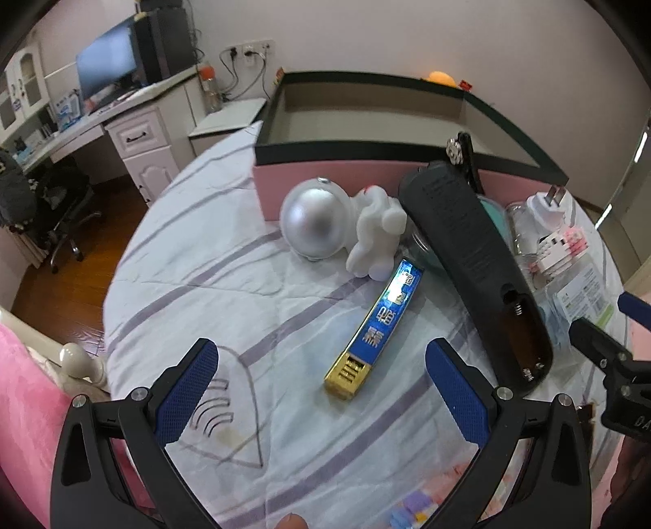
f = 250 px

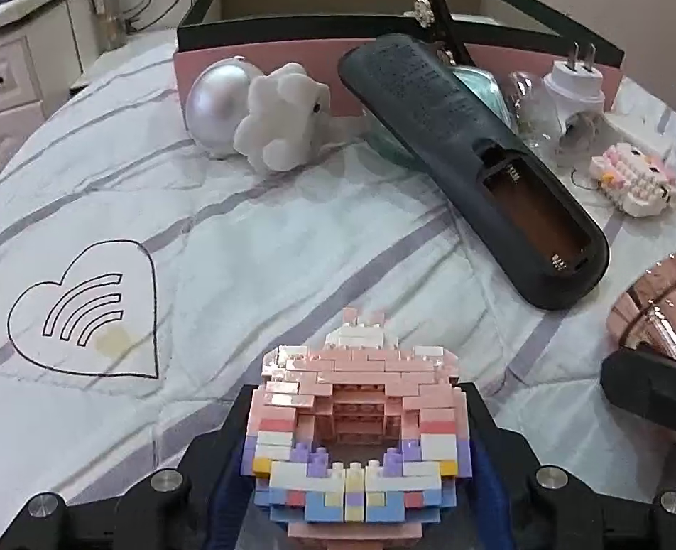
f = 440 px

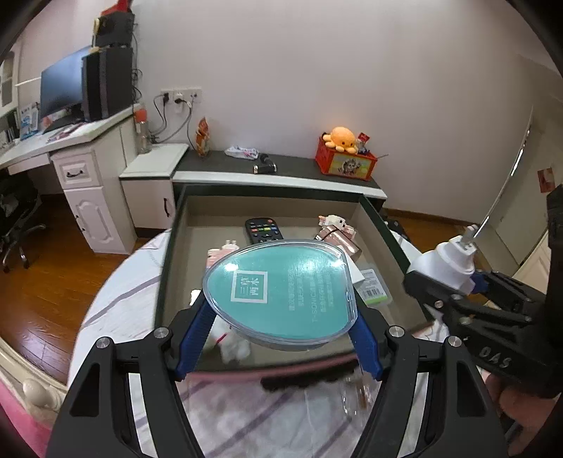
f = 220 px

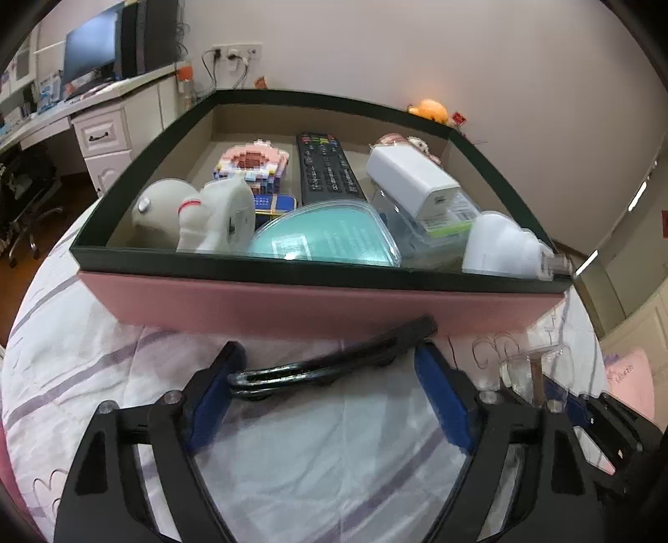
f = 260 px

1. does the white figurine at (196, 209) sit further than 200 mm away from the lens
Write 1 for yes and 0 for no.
0
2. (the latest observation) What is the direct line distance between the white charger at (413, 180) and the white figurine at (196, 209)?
about 113 mm
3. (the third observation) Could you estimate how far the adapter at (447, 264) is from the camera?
about 107 mm
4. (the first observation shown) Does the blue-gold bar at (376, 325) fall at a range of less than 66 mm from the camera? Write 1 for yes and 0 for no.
0
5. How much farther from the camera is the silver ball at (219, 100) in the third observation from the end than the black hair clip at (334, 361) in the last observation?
83 mm
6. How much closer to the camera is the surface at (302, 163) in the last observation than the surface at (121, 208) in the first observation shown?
1131 mm
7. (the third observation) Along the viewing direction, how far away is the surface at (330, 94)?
about 1077 mm
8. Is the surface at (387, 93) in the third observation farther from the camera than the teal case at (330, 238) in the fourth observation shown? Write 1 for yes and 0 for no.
1
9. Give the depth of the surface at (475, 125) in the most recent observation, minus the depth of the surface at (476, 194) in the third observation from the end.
921 mm
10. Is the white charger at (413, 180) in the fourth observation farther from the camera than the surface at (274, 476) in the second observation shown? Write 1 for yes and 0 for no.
1
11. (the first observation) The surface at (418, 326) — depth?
about 129 mm
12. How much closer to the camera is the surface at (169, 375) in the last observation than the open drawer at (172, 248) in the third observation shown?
114 mm
